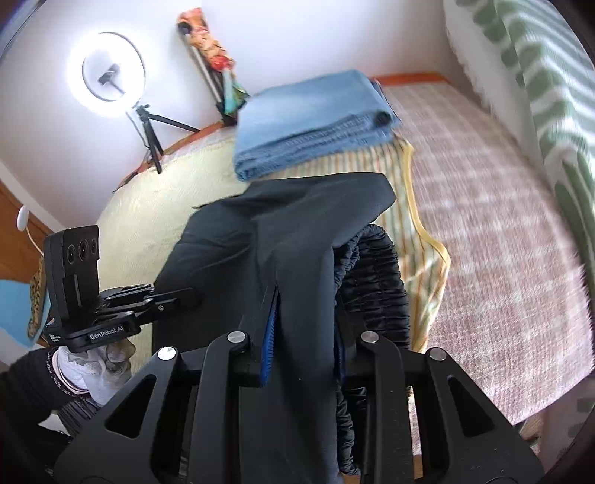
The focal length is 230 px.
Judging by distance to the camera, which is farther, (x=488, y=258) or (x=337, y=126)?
(x=337, y=126)

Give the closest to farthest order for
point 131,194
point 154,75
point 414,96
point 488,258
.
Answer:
point 488,258 < point 414,96 < point 154,75 < point 131,194

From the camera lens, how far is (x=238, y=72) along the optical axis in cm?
45.7

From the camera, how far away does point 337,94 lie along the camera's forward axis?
0.330m

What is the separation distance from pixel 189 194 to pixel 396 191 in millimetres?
359

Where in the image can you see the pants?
(290,238)

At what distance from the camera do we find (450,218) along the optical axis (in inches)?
8.40

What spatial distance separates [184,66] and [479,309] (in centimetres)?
73.4

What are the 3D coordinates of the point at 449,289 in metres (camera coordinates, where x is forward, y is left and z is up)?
(0.179, -0.147, -0.053)

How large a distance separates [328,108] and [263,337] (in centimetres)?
32.8

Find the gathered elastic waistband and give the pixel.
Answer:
(372, 276)

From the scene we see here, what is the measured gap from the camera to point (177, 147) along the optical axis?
59.8cm

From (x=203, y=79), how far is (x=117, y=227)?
0.465m

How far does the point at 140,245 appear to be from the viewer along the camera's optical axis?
395mm

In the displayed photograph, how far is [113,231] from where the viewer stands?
1.645ft

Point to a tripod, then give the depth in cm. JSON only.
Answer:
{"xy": [150, 134], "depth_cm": 49.8}

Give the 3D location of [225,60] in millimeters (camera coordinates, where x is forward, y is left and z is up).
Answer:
(379, 155, 379)

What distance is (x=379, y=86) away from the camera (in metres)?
0.369

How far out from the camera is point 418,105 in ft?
1.093

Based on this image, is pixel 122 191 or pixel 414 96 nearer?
pixel 414 96
